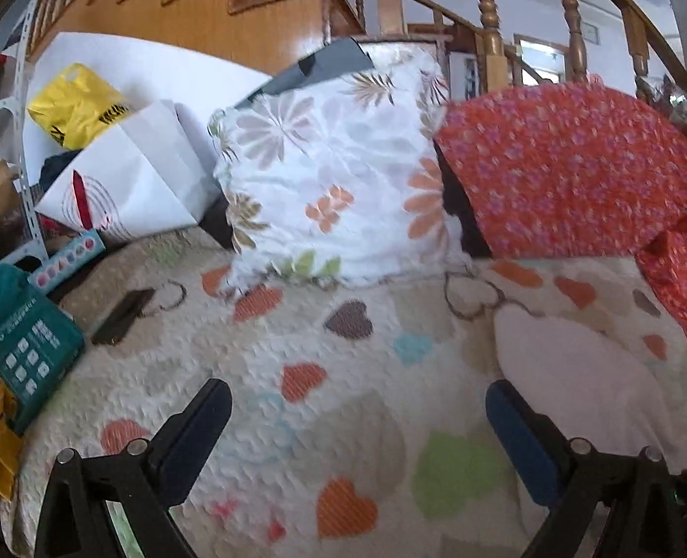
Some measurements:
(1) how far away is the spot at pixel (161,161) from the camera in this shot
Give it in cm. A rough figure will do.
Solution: Approximately 56 centimeters.
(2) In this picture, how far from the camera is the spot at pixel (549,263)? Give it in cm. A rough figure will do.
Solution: It's roughly 49 centimeters from the lens.
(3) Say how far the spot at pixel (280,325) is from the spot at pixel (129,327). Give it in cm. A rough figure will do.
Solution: About 28 centimeters, straight-line.
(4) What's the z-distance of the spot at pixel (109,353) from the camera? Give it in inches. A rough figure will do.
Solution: It's roughly 15 inches from the lens.
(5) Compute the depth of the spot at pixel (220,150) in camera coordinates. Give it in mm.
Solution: Looks like 565 millimeters.
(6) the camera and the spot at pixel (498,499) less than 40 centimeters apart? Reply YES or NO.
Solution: YES
